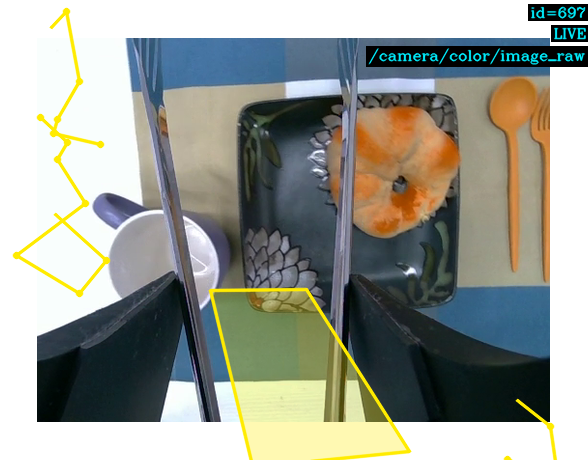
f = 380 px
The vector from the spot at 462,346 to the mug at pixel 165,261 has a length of two hundred ninety-six millimetres.
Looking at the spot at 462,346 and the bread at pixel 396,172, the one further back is the bread at pixel 396,172.
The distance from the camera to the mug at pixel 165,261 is three hundred thirty-three millimetres.
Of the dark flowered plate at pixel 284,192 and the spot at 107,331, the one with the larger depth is the dark flowered plate at pixel 284,192.
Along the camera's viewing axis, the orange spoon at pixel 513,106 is three hundred forty-five millimetres out.
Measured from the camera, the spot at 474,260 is three hundred sixty-five millimetres away.
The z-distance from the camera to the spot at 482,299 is three hundred sixty-nine millimetres.
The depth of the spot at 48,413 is sixty-one millimetres.
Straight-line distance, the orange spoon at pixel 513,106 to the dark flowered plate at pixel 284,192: two hundred twenty-one millimetres.
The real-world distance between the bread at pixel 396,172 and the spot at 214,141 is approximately one hundred sixty-seven millimetres.
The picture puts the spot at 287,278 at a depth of three hundred fifty-six millimetres.
